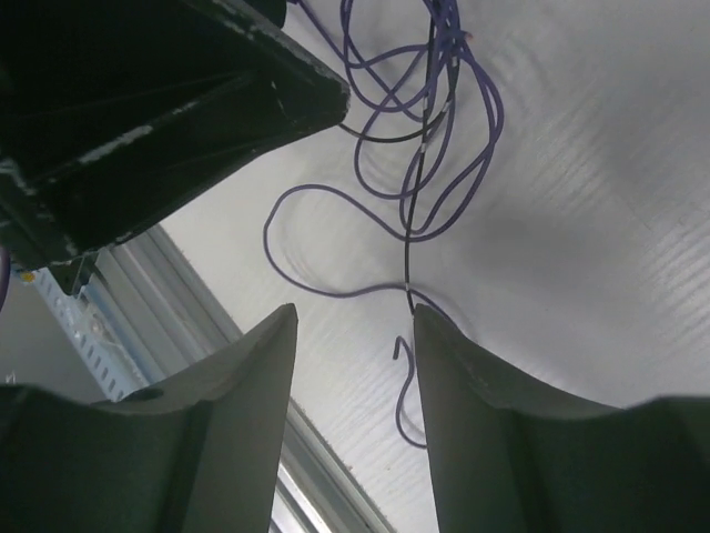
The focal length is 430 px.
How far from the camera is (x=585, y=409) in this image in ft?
0.217

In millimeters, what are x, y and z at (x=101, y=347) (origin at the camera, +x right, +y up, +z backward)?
(-194, -61, -326)

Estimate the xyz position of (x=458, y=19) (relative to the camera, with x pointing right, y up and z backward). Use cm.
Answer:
(3.5, 8.6, -15.3)

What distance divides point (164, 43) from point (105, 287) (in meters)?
0.271

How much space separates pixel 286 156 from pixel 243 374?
136 millimetres

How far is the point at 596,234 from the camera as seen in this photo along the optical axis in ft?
0.484

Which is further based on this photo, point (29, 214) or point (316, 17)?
point (316, 17)

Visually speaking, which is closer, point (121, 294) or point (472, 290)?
point (472, 290)

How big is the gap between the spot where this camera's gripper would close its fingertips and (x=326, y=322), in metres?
0.065

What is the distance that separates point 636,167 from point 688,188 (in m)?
0.016

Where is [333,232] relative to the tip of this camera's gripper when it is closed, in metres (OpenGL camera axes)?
(-0.010, 0.033, -0.050)

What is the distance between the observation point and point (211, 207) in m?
0.235

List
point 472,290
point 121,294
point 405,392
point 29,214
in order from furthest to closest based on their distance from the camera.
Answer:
point 121,294 → point 405,392 → point 472,290 → point 29,214

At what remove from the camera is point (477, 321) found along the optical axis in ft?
0.572

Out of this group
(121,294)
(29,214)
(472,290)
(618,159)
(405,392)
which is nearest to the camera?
(29,214)

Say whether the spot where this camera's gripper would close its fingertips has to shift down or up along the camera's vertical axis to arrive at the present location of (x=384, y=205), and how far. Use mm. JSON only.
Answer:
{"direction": "up", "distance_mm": 43}

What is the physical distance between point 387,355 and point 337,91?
12.9cm

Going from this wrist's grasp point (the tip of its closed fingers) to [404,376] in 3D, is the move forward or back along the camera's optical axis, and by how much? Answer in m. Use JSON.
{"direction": "forward", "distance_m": 0.047}

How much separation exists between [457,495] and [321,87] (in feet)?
0.304

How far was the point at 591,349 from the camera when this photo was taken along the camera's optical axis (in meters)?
0.156

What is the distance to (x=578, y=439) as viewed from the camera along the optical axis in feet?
0.147

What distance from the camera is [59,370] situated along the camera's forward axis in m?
0.373

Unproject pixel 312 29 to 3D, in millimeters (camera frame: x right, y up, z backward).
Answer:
(-20, 99, -183)

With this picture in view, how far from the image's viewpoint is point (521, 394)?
7.8 centimetres

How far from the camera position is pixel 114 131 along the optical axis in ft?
0.277

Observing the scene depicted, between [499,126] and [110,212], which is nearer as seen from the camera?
[110,212]

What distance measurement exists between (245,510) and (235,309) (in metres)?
0.163
